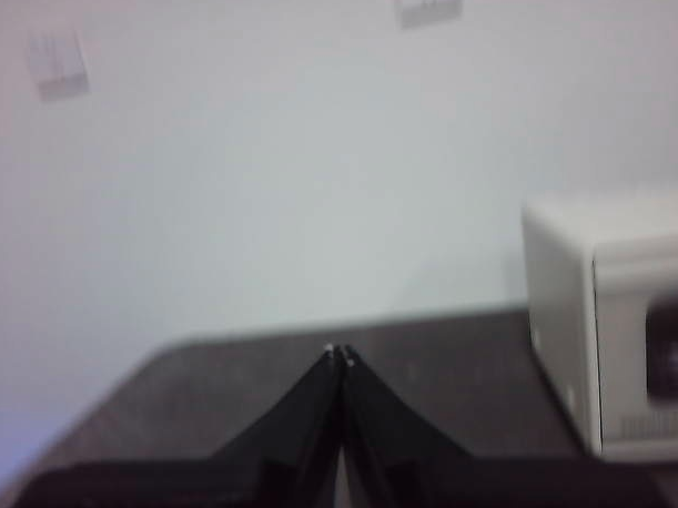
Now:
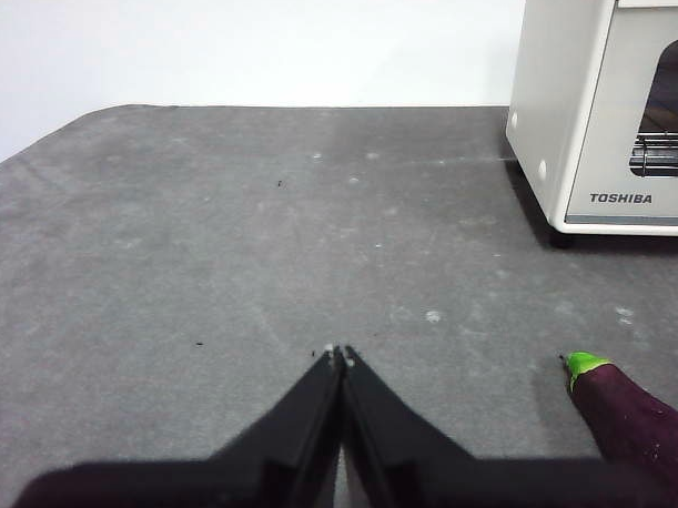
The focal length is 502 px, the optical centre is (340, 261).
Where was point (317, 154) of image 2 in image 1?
hidden
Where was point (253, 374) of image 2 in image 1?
out of view
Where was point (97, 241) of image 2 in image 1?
hidden
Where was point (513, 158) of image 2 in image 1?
[543, 362]
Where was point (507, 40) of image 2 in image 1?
[516, 250]
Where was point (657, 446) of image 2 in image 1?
out of view
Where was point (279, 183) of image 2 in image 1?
hidden
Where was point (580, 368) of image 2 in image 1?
out of view
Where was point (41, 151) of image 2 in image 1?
[119, 396]
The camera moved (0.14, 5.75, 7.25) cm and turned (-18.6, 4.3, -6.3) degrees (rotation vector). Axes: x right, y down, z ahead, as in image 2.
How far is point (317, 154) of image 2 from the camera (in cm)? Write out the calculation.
In image 1: hidden, so can't triangulate
Depth by eye ~ 58.4 cm
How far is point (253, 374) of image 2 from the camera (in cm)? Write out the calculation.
In image 1: out of view, so can't triangulate
Depth by eye ~ 29.3 cm
